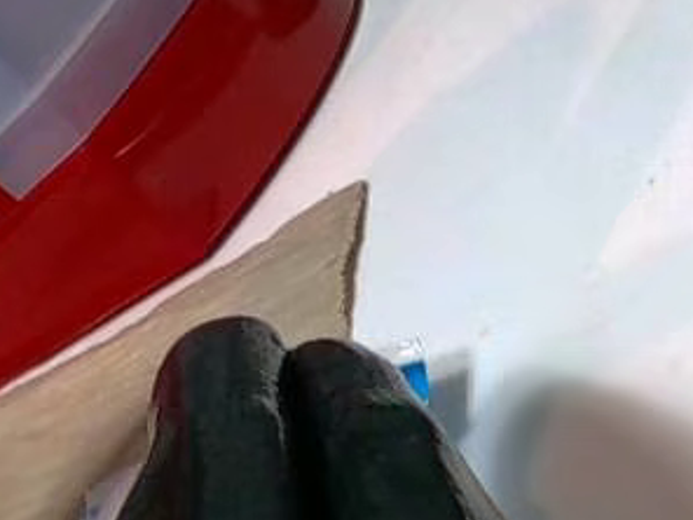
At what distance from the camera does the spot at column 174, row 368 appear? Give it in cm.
The camera is 9 cm from the spot at column 174, row 368.
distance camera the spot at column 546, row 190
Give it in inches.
About 7 in from the camera.
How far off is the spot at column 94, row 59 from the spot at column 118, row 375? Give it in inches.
roughly 4 in
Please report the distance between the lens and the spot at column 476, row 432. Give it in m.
0.15 m.
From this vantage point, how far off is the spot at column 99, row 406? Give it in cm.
It's 26 cm away.
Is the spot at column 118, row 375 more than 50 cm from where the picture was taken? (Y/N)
N
